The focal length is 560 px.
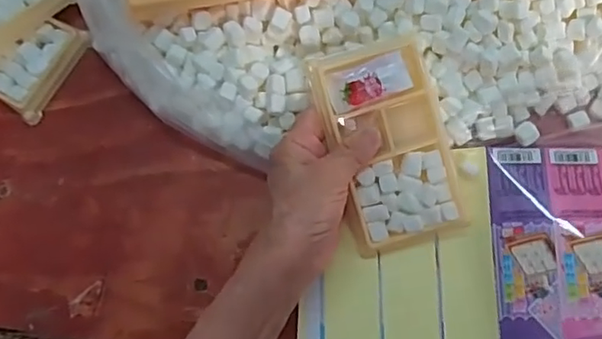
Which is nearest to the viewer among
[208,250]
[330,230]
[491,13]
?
[330,230]

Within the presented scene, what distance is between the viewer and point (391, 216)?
0.381 metres

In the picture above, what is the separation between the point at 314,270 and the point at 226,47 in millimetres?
168

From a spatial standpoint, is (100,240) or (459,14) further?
(100,240)

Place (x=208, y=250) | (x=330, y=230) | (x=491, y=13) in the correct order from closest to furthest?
(x=330, y=230) → (x=491, y=13) → (x=208, y=250)

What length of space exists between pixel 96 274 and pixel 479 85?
0.977ft

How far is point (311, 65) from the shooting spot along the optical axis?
1.192 ft

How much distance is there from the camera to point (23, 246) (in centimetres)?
43.0

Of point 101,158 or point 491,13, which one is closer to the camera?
point 491,13

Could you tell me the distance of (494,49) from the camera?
364 millimetres

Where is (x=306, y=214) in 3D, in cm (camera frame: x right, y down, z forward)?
(0.4, 2.6, 32.7)

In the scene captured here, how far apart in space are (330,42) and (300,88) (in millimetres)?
39

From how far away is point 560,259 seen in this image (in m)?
0.351

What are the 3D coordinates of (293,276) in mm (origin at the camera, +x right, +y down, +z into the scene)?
(-3, 62, 335)

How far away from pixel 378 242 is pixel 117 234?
0.606ft

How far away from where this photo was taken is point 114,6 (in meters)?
0.393

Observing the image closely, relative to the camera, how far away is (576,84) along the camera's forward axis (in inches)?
14.59

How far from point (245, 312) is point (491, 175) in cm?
18.9

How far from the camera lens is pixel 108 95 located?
0.439 meters

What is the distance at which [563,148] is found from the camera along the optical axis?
14.88 inches

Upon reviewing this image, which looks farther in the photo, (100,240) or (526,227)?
(100,240)

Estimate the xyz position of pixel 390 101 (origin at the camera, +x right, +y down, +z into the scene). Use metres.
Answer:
(0.059, -0.045, 0.366)

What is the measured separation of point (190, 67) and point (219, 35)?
1.19 inches
